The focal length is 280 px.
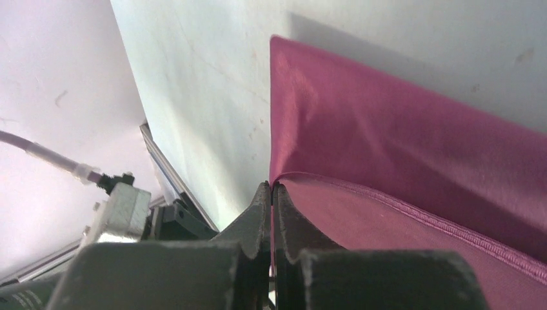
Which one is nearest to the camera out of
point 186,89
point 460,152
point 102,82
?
point 460,152

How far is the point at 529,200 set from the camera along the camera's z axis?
84 mm

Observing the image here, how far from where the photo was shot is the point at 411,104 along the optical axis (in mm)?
101

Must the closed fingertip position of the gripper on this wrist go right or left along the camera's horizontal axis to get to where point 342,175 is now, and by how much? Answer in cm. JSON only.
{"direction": "right", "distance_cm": 3.5}

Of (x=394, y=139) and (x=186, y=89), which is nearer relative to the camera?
(x=394, y=139)

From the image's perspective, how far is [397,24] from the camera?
0.10m

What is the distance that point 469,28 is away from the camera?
8.1 centimetres

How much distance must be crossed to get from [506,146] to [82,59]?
59.6 cm

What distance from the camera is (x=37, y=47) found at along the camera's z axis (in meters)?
0.43

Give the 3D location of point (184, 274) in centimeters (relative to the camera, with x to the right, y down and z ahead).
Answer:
(-1.0, 1.3, 3.1)

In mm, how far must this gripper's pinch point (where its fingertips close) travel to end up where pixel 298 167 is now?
21

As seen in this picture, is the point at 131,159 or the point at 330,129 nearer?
the point at 330,129

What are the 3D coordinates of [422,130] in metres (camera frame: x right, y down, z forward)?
(0.054, -0.009, 0.101)

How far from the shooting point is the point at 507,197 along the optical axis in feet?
0.29

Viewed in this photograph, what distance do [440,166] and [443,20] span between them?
49 millimetres

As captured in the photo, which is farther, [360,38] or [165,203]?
[165,203]

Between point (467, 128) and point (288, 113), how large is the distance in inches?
3.35

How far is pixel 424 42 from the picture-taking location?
0.09m

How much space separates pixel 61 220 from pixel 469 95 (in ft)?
2.72

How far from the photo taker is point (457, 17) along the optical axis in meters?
0.08

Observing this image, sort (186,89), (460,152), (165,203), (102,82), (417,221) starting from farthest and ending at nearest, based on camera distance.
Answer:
(165,203)
(102,82)
(186,89)
(417,221)
(460,152)

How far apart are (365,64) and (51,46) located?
0.54 meters

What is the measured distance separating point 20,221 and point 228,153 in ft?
2.01

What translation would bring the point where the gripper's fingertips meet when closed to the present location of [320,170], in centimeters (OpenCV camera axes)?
(2.6, -0.9, 0.1)

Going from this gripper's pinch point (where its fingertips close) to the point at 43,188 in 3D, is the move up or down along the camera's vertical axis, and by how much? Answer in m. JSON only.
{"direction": "down", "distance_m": 0.053}

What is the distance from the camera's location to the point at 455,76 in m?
0.09

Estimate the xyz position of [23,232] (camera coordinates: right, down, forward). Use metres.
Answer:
(-0.562, 0.173, 0.613)
